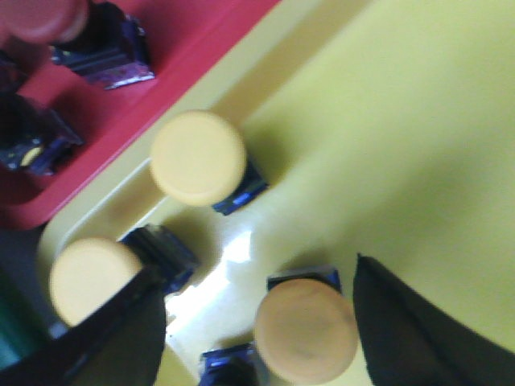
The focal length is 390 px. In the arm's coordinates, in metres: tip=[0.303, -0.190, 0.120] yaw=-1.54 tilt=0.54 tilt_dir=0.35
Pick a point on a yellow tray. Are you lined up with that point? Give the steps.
Yellow tray: at (372, 108)
Going straight down, the gripper lands at: (277, 281)
Gap right in the picture ≈ 0.046 m
Gap up in the picture ≈ 0.086 m
Picture right, in the arm's axes = (cos(yaw), sin(yaw)) = (cos(-1.54), sin(-1.54)) = (0.031, -1.000)
Picture up, in the arm's axes = (-sin(yaw), cos(yaw)) = (1.000, 0.031)
Move = gap right × picture right + gap up × picture up = 0.046 × (0.031, -1.000) + 0.086 × (1.000, 0.031) = (0.087, -0.043) m
Goal = tip + move = (0.303, -0.190) + (0.087, -0.043) = (0.390, -0.233) m
Distance to move = √(0.087² + (-0.043)²) = 0.097 m
Lined up (within 0.02 m)? 0.097 ≥ 0.02, so no
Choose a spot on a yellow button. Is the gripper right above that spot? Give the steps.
Yellow button: at (197, 153)
Going straight down, the gripper lands at: (277, 281)
Gap right in the picture ≈ -0.028 m
Gap up in the picture ≈ 0.050 m
Picture right, in the arm's axes = (cos(yaw), sin(yaw)) = (cos(-1.54), sin(-1.54)) = (0.031, -1.000)
Picture up, in the arm's axes = (-sin(yaw), cos(yaw)) = (1.000, 0.031)
Move = gap right × picture right + gap up × picture up = -0.028 × (0.031, -1.000) + 0.050 × (1.000, 0.031) = (0.049, 0.030) m
Goal = tip + move = (0.303, -0.190) + (0.049, 0.030) = (0.352, -0.160) m
Distance to move = √(0.049² + 0.030²) = 0.057 m
Lined up (within 0.02 m)? 0.057 ≥ 0.02, so no
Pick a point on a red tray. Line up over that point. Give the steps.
Red tray: at (190, 32)
Going straight down, the gripper lands at: (277, 281)
Gap right in the picture ≈ -0.056 m
Gap up in the picture ≈ 0.140 m
Picture right, in the arm's axes = (cos(yaw), sin(yaw)) = (cos(-1.54), sin(-1.54)) = (0.031, -1.000)
Picture up, in the arm's axes = (-sin(yaw), cos(yaw)) = (1.000, 0.031)
Move = gap right × picture right + gap up × picture up = -0.056 × (0.031, -1.000) + 0.140 × (1.000, 0.031) = (0.138, 0.060) m
Goal = tip + move = (0.303, -0.190) + (0.138, 0.060) = (0.441, -0.130) m
Distance to move = √(0.138² + 0.060²) = 0.150 m
Lined up to begin with (within 0.02 m)? 0.150 ≥ 0.02, so no
